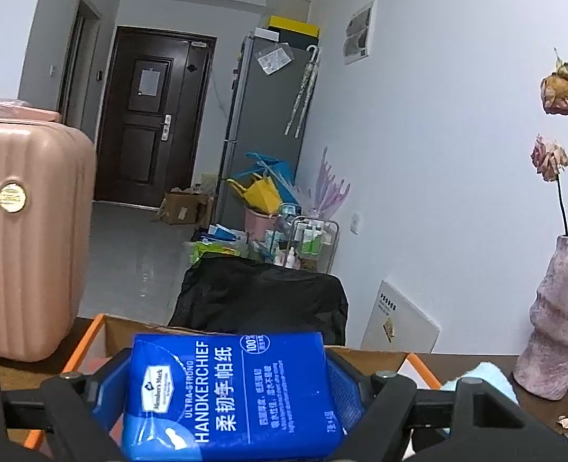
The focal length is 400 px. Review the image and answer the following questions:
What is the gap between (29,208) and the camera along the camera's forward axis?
0.28 metres

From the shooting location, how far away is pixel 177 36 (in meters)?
4.12

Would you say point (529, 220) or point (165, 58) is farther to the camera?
point (165, 58)

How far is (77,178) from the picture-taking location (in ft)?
1.08

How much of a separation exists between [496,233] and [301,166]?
6.647 feet

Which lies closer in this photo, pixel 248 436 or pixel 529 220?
pixel 248 436

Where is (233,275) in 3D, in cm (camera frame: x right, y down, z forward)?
(-15.2, 13.5, 118.4)

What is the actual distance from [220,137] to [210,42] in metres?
1.17

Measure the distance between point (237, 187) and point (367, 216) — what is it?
47.21 inches

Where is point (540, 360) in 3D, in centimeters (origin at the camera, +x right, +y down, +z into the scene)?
(40.8, 18.8, 49.8)

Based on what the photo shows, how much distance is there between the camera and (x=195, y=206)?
4113mm

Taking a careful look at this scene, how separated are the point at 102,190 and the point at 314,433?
478.3 centimetres

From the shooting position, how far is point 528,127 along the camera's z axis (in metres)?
0.87

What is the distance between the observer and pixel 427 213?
1.32 metres

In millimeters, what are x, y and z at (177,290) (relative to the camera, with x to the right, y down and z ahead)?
(-708, 397, 2555)

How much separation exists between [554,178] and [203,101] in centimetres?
435.7

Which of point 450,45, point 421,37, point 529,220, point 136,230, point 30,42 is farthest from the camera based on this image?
point 136,230

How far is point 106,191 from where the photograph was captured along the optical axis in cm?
436.1

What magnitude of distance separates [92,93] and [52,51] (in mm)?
1328

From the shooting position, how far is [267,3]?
3.78 m

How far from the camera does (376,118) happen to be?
1793 millimetres

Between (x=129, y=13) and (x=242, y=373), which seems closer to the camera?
(x=242, y=373)

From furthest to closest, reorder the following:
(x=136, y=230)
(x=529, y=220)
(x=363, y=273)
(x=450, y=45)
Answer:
(x=136, y=230)
(x=363, y=273)
(x=450, y=45)
(x=529, y=220)
